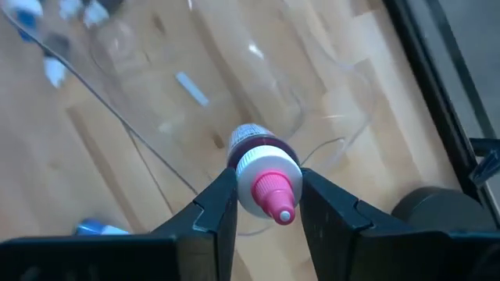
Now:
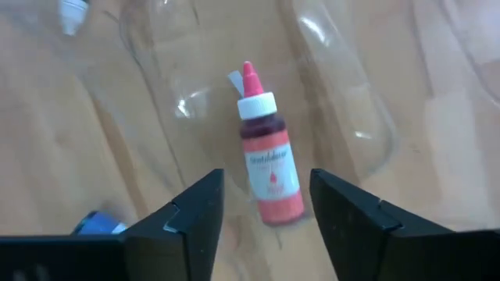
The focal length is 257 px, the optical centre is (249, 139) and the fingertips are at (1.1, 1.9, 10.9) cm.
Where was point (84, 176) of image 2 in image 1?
[77, 191]
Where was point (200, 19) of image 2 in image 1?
[150, 59]
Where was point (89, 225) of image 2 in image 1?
[84, 228]
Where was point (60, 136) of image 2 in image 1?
[54, 163]
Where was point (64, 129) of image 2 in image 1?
[57, 157]
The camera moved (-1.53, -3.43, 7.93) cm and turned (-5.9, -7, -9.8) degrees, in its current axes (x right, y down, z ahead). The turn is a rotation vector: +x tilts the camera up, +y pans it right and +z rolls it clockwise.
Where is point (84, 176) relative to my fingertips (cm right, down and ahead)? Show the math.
Match in image 1: (77, 191)
Lens distortion: small
Without the rotation = (77, 191) rotated by (5.9, 7, 9.8) degrees = (117, 136)
Parallax in y = 136 − 176 = -40 px
Pixels from centre = 136 − 139 = -3 px
Depth = (focal length × move down − pixels from centre × move ahead) ÷ parallax = (257 × (-3.43) − (-3) × 7.93) ÷ (-40) = (-881.51 − (-23.79)) ÷ (-40) = -857.72 ÷ (-40) = 21.4 cm
Right of the camera ≈ -13.9 cm
Down from the camera ≈ 3.1 cm
Offset = (right, down, depth) − fingertips = (-13.9, 3.1, 21.4) − (1.1, 1.9, 10.9) = (-15.0, 1.2, 10.5) cm
Between the fingers? no
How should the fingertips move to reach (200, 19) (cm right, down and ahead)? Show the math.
Match in image 1: (150, 59)
Lens distortion: small
Without the rotation = (150, 59) rotated by (5.9, 7, 9.8) degrees = (198, 19)
Parallax in x = 198 − 200 = -2 px, too small to triangulate
Estimated depth ≈ 20.1 cm
Right of the camera = (x − centre x) × depth ÷ focal length = (200 − 249) × 20.1 ÷ 257 = -3.8 cm
Down from the camera = (y − centre y) × depth ÷ focal length = (19 − 139) × 20.1 ÷ 257 = -9.4 cm
Offset = (right, down, depth) − fingertips = (-3.8, -9.4, 20.1) − (1.1, 1.9, 10.9) = (-4.9, -11.3, 9.2) cm
Between the fingers? no
